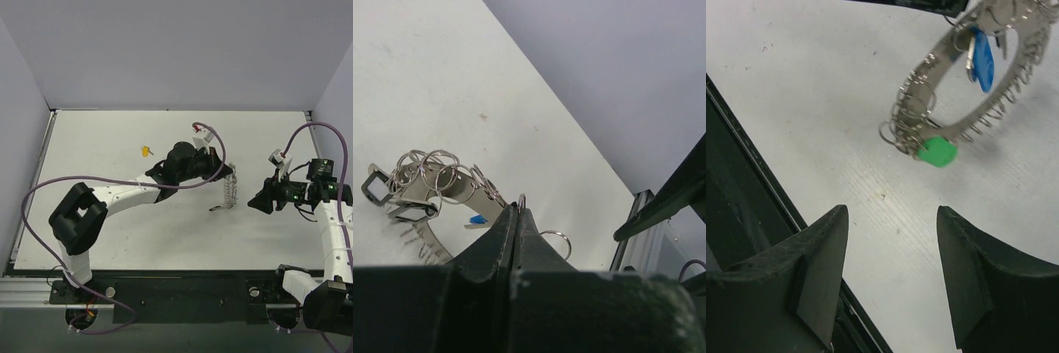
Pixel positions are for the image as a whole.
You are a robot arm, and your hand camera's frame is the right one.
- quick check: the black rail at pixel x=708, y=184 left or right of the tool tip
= left
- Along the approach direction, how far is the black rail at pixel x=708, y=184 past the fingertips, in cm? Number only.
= 20.6
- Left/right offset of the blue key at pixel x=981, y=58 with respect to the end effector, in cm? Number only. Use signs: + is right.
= +5.0
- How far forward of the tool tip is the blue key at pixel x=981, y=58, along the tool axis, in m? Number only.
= 0.071
